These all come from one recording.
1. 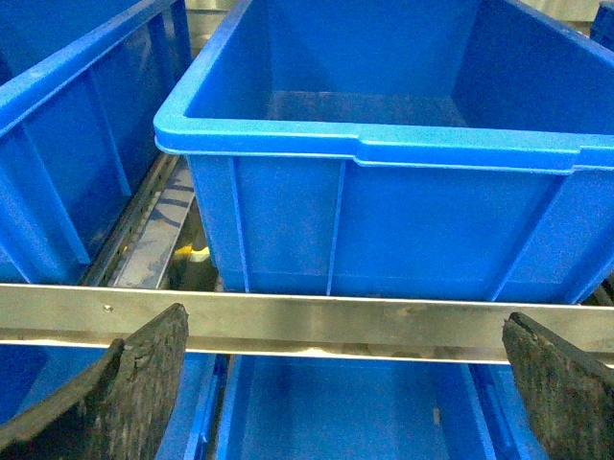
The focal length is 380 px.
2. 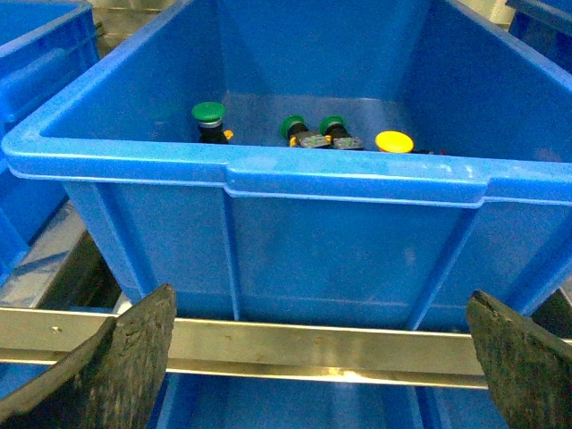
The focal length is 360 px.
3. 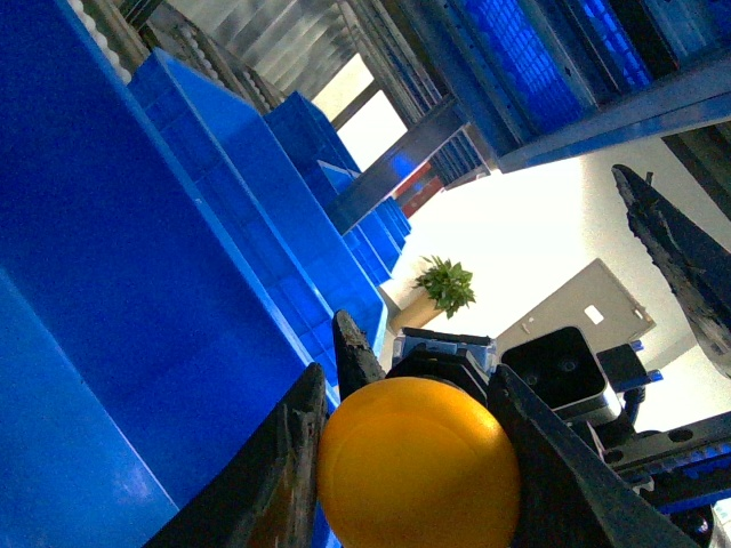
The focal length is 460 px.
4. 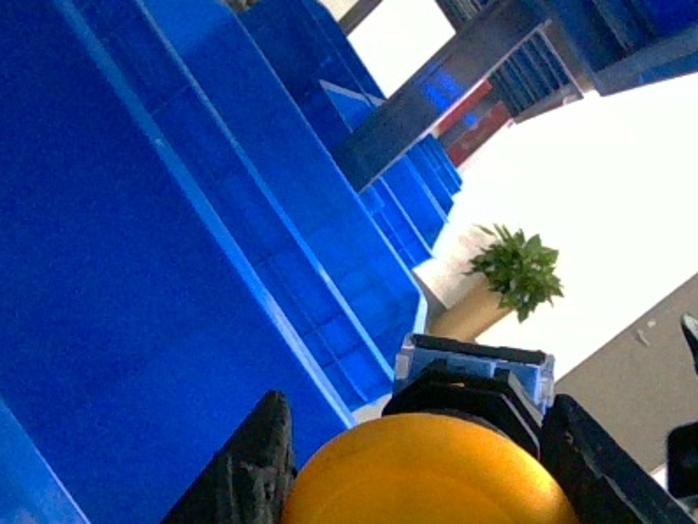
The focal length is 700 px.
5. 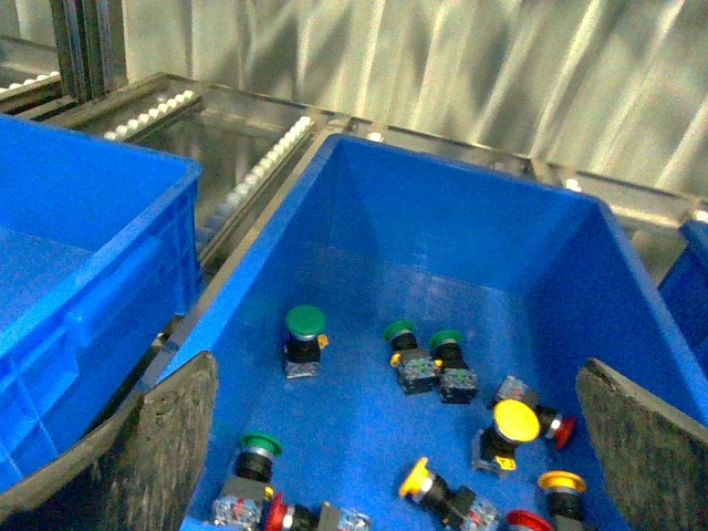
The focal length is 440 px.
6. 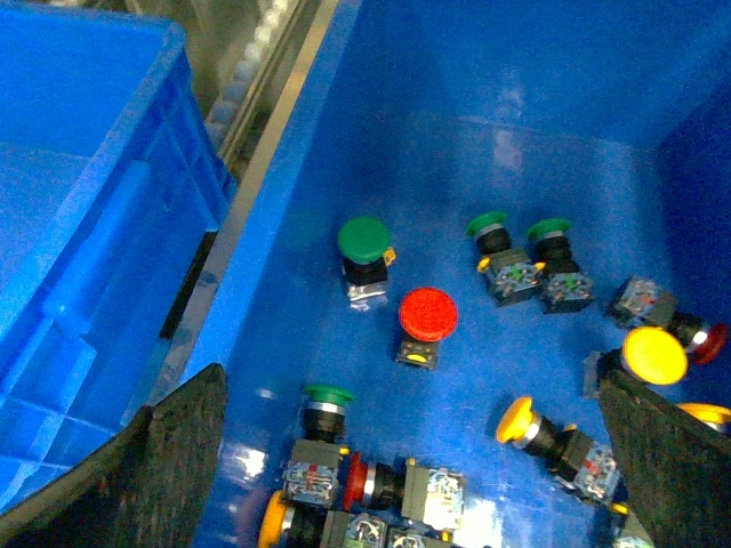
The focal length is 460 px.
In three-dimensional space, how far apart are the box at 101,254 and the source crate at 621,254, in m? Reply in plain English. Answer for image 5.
Between the box at 101,254 and the source crate at 621,254, the distance is 0.489 m.
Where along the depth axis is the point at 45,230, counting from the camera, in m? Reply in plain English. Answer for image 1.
By my estimate, the point at 45,230 is 0.283 m from the camera.
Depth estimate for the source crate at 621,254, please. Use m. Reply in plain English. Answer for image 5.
The distance from the camera to the source crate at 621,254 is 0.462 m.
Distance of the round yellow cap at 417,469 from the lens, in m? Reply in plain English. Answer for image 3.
The estimated depth of the round yellow cap at 417,469 from the camera is 0.078 m.
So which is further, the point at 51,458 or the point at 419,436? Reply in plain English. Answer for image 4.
Of the point at 51,458 and the point at 419,436, the one with the larger depth is the point at 51,458.
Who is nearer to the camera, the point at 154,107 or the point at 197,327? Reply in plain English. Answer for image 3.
Of the point at 154,107 and the point at 197,327, the lower depth value goes to the point at 197,327.
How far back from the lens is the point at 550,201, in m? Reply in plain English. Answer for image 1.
The point at 550,201 sits 0.226 m from the camera.
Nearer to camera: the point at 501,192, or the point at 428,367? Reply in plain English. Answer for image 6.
Of the point at 501,192 and the point at 428,367, nearest the camera position is the point at 428,367.
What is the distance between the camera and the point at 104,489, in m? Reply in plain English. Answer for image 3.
The distance from the camera to the point at 104,489 is 0.329 m.
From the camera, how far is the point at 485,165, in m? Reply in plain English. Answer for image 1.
The camera is separated from the point at 485,165 by 0.200 m.
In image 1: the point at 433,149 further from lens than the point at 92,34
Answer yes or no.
no
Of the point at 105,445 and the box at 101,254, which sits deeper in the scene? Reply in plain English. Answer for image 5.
Comparing the point at 105,445 with the box at 101,254, the object at greater depth is the box at 101,254.
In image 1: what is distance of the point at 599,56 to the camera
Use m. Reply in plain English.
Looking through the camera, the point at 599,56 is about 0.318 m away.
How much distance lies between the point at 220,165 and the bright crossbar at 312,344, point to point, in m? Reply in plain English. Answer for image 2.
The straight-line distance between the point at 220,165 and the bright crossbar at 312,344 is 0.162 m.
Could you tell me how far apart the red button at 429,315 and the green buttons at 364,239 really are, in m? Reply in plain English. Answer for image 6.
The green buttons at 364,239 lie at a distance from the red button at 429,315 of about 0.074 m.
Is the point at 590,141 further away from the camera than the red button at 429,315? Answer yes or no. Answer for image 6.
yes
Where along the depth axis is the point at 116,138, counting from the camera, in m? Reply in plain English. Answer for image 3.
The point at 116,138 appears at a camera distance of 0.340 m.
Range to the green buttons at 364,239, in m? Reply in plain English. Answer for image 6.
Along the camera's viewing axis, the green buttons at 364,239 are 0.329 m out.
